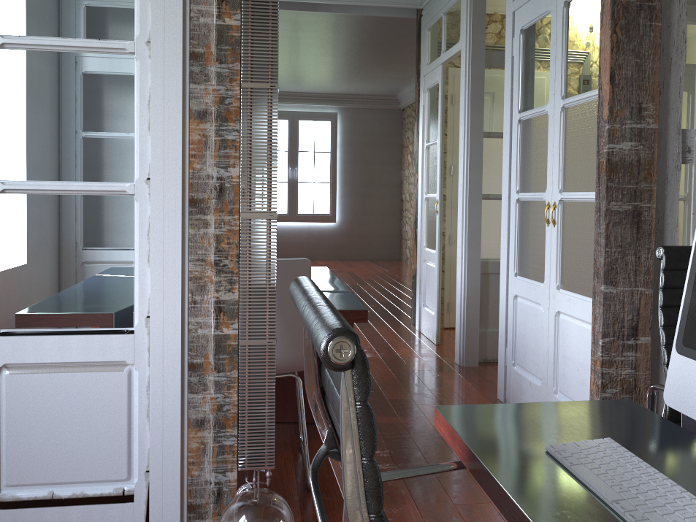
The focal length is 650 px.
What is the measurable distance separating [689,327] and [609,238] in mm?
1074

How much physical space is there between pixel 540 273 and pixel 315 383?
96.2 inches

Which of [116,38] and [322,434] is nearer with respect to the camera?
[322,434]

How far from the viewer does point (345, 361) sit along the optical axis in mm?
614

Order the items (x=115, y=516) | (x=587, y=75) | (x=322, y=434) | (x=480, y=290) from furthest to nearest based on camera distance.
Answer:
(x=480, y=290) > (x=587, y=75) > (x=115, y=516) > (x=322, y=434)

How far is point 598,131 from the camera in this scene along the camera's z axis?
2.11 meters

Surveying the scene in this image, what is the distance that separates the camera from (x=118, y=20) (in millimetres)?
1937

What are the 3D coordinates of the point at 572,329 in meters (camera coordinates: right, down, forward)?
(1.01, 0.31, 2.91)

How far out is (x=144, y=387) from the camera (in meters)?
2.04

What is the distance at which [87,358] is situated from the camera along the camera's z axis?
6.60ft

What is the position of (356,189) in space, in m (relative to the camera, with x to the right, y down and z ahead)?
(0.16, -1.31, 11.79)

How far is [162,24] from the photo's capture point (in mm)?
1930

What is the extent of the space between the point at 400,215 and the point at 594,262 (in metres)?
9.84

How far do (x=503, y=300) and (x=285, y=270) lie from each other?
1.69 meters

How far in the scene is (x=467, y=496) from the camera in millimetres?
2555

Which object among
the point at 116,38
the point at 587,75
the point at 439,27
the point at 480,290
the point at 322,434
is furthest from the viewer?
the point at 439,27

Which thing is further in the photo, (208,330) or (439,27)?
(439,27)

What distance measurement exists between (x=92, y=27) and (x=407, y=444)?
2199 millimetres

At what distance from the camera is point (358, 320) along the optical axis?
2843 mm

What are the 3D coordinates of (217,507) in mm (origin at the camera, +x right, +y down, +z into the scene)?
(-410, 774, 2090)

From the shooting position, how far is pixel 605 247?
2.09m

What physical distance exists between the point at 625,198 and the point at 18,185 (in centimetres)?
189

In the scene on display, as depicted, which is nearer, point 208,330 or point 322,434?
point 322,434
